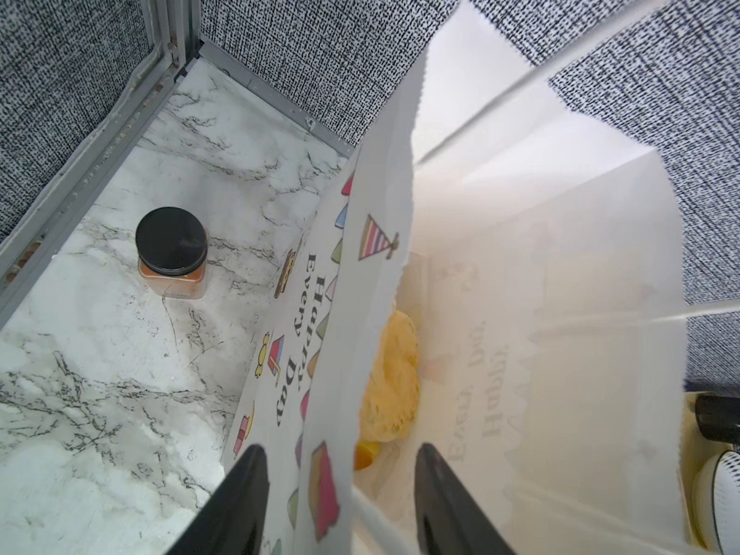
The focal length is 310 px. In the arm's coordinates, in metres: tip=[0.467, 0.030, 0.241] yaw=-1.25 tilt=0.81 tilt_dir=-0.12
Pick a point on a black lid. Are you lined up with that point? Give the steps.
Black lid: pixel (172, 250)
Where the gripper would land, going straight down: (254, 404)
Gap right in the picture: about -0.060 m
Gap up in the picture: about 0.093 m
Picture right, in the arm's axes = (cos(yaw), sin(yaw)) = (cos(-1.25), sin(-1.25)) = (0.315, -0.949)
Picture up, in the arm's axes = (-sin(yaw), cos(yaw)) = (0.949, 0.315)
Move = gap right * picture right + gap up * picture up = -0.060 * (0.315, -0.949) + 0.093 * (0.949, 0.315) = (0.069, 0.086) m
New position = tip + move = (0.467, 0.030) + (0.069, 0.086) = (0.536, 0.116) m
Length of the move = sqrt(0.069^2 + 0.086^2) = 0.110 m
Lined up (within 0.02 m)? 0.110 >= 0.02, so no
